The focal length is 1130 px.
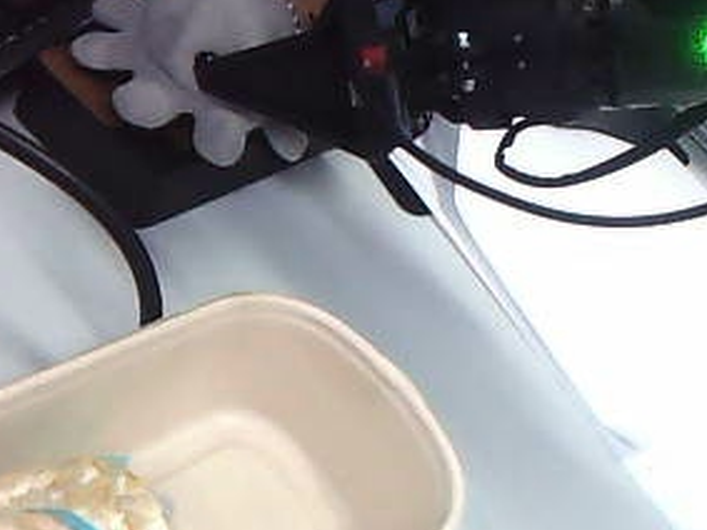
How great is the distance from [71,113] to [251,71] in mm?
74

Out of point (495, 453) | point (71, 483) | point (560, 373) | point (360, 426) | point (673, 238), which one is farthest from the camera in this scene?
point (673, 238)

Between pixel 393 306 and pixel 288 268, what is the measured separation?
0.05 meters

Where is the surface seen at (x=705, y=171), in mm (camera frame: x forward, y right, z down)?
(705, 223, -61)

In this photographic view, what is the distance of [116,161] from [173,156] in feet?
0.07

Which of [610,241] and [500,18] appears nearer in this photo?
[500,18]

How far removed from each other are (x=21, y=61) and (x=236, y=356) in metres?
0.15

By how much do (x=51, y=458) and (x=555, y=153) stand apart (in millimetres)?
363

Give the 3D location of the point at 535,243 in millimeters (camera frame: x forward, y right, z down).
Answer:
(574, 92, -11)

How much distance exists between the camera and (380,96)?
390 millimetres

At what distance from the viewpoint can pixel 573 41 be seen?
1.306 feet

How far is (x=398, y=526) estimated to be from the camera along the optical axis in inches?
15.18

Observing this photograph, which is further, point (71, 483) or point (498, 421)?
point (498, 421)

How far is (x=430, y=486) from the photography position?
0.38m

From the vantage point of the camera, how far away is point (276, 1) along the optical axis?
1.493 feet

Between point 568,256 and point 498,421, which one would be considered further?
point 568,256

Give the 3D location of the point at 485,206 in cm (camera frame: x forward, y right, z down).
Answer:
(57.7, 6.7, -3.0)

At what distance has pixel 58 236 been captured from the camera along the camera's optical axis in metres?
0.45

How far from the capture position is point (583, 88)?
0.41 metres

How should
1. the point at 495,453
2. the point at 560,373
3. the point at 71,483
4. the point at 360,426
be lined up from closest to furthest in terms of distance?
the point at 71,483 → the point at 360,426 → the point at 495,453 → the point at 560,373

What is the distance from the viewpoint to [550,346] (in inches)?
20.75

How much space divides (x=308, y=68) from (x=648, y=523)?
0.24m

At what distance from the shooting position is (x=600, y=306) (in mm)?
565
